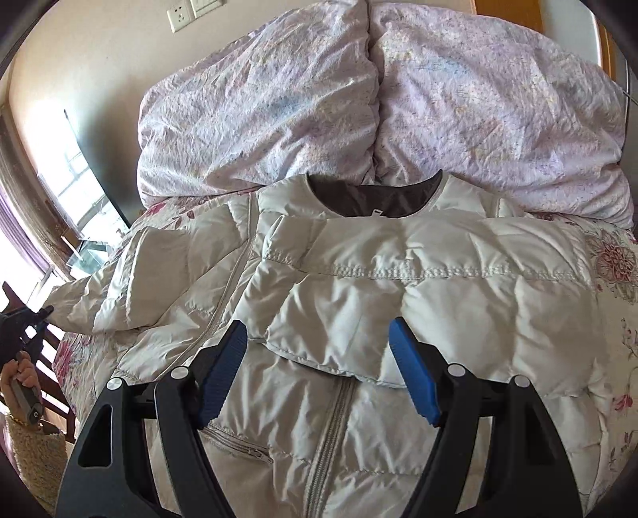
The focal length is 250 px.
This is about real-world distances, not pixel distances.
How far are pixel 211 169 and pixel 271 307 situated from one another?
0.330 metres

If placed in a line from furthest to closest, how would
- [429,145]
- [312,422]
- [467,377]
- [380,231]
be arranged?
1. [429,145]
2. [380,231]
3. [312,422]
4. [467,377]

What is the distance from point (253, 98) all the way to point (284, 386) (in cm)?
42.3

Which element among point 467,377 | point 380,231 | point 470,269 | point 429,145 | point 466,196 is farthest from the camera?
point 429,145

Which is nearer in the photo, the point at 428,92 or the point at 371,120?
the point at 428,92

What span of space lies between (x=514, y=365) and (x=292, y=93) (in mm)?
422

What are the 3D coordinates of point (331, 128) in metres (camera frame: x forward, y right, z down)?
(0.329, 0.019, -0.195)

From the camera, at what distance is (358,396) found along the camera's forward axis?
149 millimetres

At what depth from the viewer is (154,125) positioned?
0.440 meters

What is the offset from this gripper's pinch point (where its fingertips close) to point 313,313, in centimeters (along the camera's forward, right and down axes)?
(6.4, -0.5, 0.7)

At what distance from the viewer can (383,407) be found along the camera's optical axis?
5.34 inches

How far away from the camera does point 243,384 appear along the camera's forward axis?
0.528 ft

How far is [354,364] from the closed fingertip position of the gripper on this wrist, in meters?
0.053

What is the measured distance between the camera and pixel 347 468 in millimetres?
109

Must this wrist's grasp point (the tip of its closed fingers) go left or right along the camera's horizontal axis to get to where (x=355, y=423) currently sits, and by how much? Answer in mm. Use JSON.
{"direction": "right", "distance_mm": 23}

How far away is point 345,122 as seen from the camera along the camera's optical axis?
32.4cm

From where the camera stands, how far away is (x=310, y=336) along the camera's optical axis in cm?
18.0

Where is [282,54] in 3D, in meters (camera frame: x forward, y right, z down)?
(0.291, -0.058, -0.330)

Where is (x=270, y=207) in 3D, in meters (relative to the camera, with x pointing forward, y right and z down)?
(0.329, -0.065, -0.071)

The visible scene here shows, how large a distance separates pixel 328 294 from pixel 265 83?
36.1 cm

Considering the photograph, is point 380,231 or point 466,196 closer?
point 380,231

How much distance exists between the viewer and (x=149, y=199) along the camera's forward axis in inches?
20.65

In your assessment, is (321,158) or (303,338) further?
(321,158)

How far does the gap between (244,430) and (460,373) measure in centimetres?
14.8

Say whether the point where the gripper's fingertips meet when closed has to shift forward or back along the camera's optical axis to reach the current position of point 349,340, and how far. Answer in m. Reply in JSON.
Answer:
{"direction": "forward", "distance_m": 0.040}

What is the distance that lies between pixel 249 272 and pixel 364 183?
0.210 m

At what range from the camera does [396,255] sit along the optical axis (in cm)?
20.9
